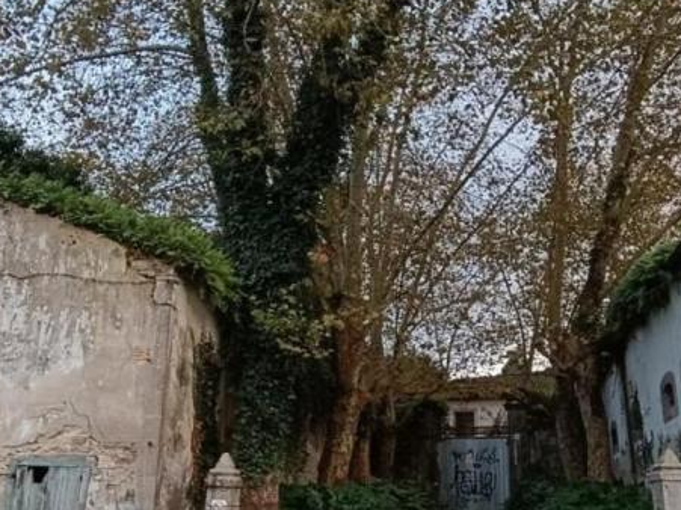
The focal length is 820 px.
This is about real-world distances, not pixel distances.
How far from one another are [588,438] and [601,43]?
27.9 feet

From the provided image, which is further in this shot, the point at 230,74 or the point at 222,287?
the point at 230,74

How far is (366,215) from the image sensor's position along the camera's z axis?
1692 cm

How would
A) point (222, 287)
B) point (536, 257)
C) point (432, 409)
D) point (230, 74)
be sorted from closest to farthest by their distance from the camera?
point (222, 287), point (230, 74), point (536, 257), point (432, 409)

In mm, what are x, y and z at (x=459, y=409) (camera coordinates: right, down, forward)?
(4138, 5353, 28168)

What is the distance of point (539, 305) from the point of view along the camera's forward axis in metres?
18.4

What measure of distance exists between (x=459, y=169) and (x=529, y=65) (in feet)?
12.4

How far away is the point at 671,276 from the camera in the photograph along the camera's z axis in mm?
13194

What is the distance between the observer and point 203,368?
12.9 m

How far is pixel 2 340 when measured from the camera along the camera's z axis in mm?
11361

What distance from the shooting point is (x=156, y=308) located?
11.4 metres

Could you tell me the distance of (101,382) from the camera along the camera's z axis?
1106 cm

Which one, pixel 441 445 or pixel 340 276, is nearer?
pixel 340 276

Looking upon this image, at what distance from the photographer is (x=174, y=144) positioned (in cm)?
1681

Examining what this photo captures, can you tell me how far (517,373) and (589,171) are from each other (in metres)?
7.75

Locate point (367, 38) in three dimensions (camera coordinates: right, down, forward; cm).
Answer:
(46, -354, 1356)

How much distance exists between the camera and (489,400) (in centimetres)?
2702

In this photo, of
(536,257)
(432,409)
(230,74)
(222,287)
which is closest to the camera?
(222,287)

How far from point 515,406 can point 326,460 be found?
33.2 ft

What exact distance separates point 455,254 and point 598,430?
4.95 metres

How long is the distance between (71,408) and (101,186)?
6673 millimetres

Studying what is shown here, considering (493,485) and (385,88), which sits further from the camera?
(493,485)

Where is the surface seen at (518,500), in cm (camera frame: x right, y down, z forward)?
(436, 599, 1981)
